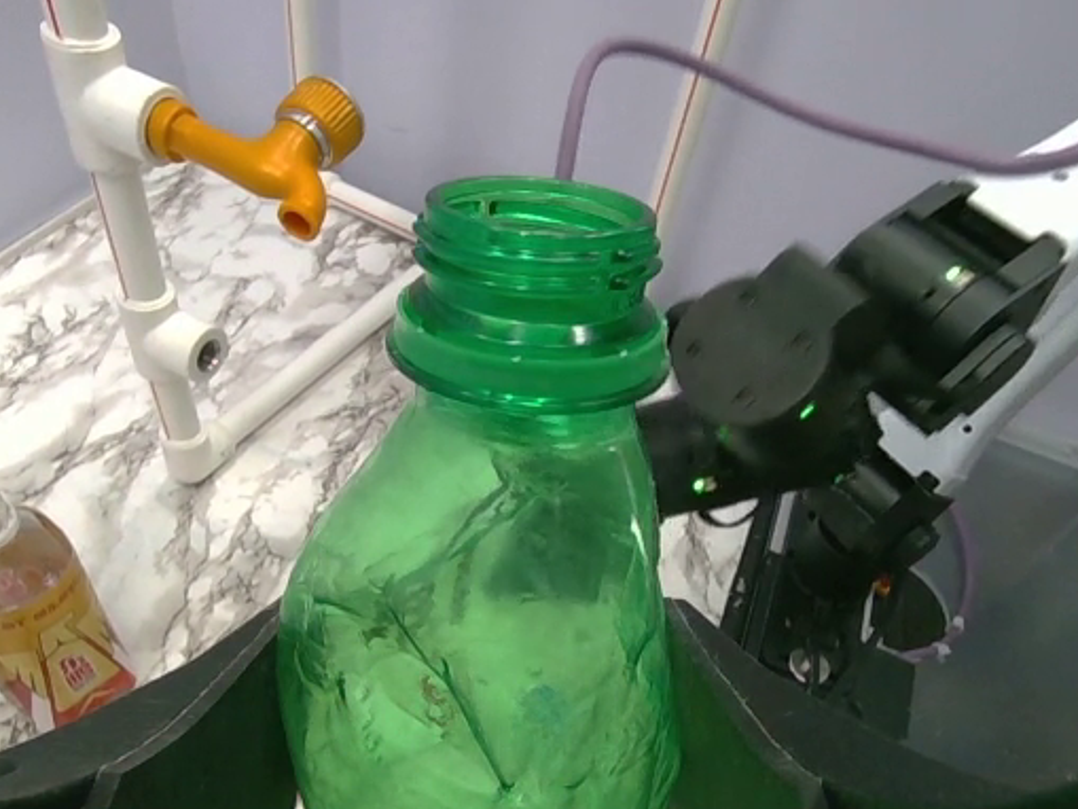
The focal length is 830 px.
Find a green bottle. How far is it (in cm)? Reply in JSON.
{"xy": [477, 704], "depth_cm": 10.6}
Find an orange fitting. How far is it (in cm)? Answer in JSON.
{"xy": [316, 130], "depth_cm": 39.2}
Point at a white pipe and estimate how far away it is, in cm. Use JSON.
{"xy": [358, 327], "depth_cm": 74.4}
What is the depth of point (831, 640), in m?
0.624
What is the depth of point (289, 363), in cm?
72.7
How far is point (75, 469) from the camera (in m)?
0.621
